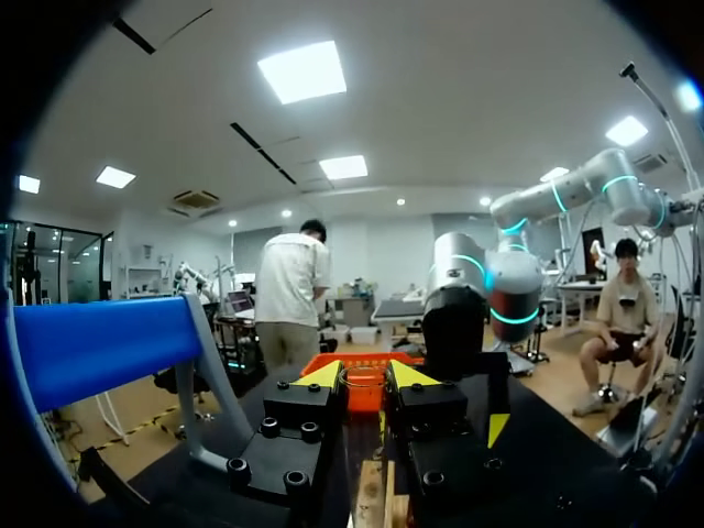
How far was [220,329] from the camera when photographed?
1.74 meters

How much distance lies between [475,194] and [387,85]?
3121mm

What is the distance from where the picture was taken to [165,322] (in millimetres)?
164

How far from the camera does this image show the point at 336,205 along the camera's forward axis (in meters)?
4.42

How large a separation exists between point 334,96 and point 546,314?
181.30 inches

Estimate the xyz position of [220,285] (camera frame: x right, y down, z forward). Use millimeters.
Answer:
(-1815, 126, 2565)

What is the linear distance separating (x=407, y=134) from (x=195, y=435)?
9.528 feet

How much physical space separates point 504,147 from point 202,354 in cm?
346.8

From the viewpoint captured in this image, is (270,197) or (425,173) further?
(270,197)

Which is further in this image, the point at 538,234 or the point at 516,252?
the point at 538,234

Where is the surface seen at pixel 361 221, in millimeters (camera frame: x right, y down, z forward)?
(-58, -1224, 5231)

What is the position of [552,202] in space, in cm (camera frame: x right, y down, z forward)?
(49.8, -19.2, 44.6)

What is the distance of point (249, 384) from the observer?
1982 mm

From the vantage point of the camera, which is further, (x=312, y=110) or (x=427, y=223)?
(x=427, y=223)

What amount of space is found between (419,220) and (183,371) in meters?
5.45

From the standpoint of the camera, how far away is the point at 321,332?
362.1 centimetres

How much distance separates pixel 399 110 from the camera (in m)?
1.87

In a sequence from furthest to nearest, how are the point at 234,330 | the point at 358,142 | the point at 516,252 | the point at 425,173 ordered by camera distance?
the point at 425,173 → the point at 358,142 → the point at 234,330 → the point at 516,252

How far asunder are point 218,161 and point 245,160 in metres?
0.38

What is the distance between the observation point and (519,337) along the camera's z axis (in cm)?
35.2

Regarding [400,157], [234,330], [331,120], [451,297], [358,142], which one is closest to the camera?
[451,297]

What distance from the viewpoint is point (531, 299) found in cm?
31.2

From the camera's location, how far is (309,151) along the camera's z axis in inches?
100.24
